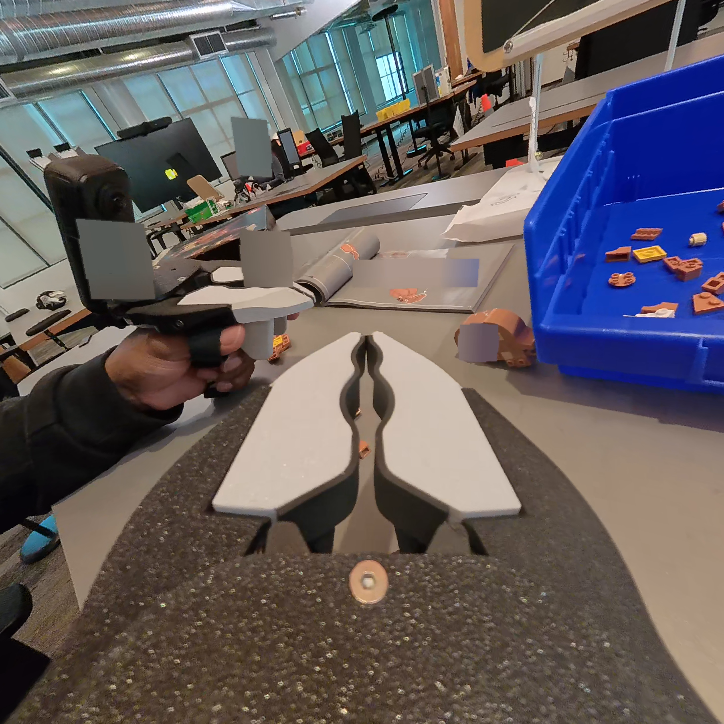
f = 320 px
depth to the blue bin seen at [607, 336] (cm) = 15.1
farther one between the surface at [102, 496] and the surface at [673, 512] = surface at [102, 496]
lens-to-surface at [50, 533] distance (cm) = 151.0
